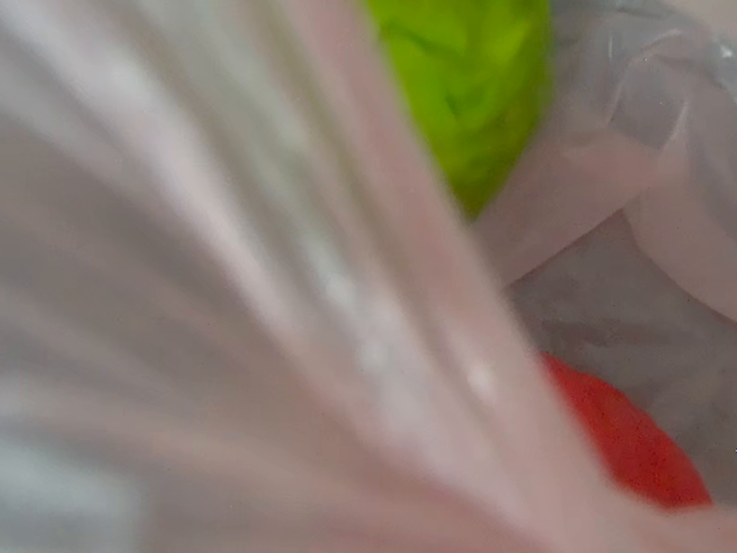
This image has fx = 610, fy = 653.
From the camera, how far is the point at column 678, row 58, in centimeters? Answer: The camera is 12.2 cm from the point at column 678, row 58.
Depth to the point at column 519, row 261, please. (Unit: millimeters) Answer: Somewhere near 134 mm.
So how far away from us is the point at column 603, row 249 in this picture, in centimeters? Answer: 12.9 cm, roughly.
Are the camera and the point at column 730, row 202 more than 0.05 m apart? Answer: Yes.
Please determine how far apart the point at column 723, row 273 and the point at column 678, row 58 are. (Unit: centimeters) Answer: Somewhere around 4.6 cm.
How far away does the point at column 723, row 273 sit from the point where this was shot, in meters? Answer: Around 0.120 m.
